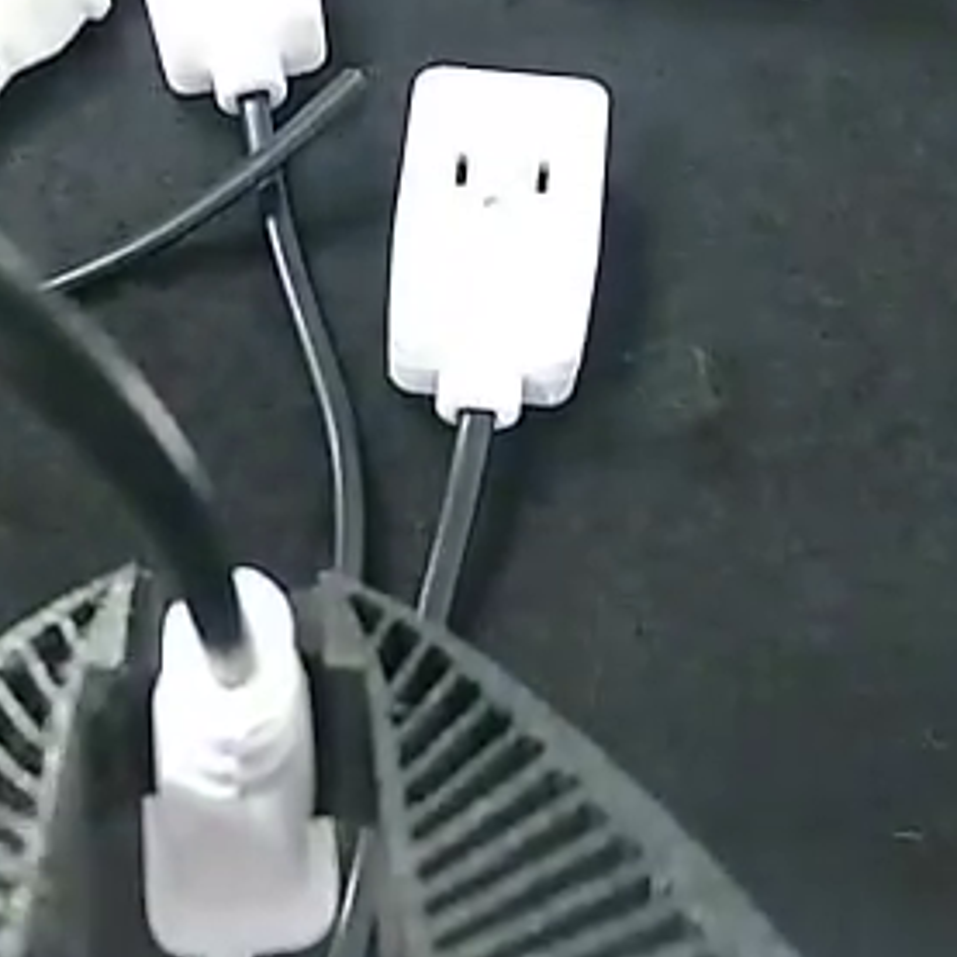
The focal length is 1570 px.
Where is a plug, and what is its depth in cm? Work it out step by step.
Position in the image: (226, 810)
Opposite edges: (154, 777), (313, 763)
Span in the image = √((313 − 154)² + (777 − 763)²) = 160 px
True span ≈ 1.2 cm
Depth = focal length × true span ÷ span in the image = 1570 × 1.2 ÷ 160 = 11.8 cm
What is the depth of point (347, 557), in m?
0.22
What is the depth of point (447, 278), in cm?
22.5
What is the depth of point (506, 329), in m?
0.22
